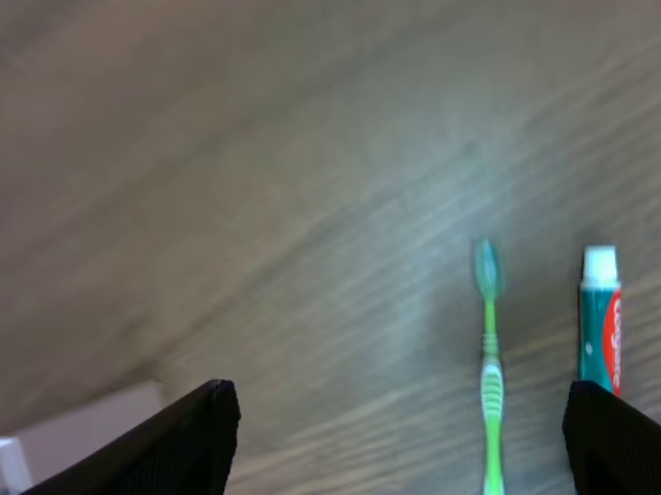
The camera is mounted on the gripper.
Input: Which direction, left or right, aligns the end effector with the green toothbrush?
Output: Right.
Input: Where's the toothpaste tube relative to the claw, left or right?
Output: Right.
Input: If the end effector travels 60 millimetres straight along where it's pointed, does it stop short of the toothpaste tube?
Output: Yes.
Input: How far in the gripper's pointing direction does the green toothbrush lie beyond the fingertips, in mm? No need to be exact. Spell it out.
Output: One hundred seventy-five millimetres.
